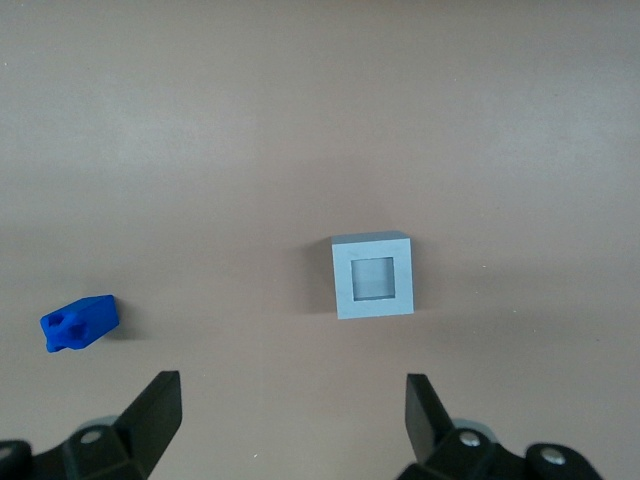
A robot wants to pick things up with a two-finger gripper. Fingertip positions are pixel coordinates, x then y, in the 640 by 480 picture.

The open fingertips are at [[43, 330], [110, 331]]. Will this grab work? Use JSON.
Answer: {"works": true}

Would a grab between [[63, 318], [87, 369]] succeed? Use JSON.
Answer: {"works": false, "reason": "finger_hits_object"}

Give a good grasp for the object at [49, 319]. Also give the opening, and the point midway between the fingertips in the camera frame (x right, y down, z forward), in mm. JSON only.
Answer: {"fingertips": [[56, 300], [82, 351]], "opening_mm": 71, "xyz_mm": [-320, 107, 478]}

